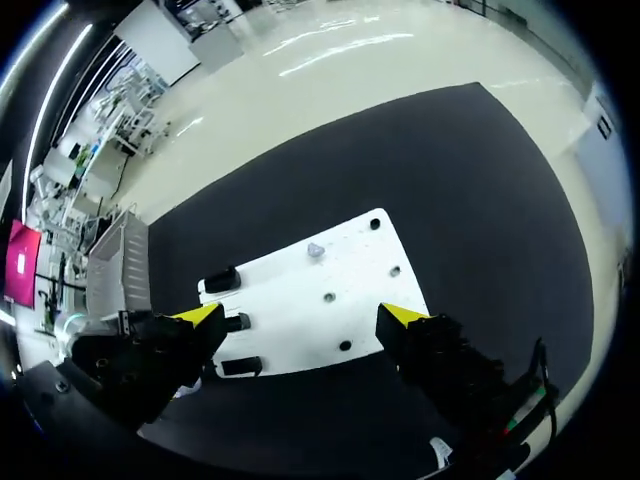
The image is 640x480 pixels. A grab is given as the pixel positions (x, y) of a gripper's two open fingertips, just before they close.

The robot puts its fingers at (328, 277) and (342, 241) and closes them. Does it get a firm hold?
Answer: No

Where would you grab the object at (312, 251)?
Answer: [[313, 268], [326, 241]]

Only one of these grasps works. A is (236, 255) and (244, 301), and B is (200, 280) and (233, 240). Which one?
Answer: A

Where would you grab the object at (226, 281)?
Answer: [[225, 266], [231, 298]]

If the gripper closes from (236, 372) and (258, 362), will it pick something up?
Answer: No

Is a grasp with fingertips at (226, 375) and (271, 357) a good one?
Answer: Yes

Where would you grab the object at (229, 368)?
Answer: [[242, 350], [251, 379]]

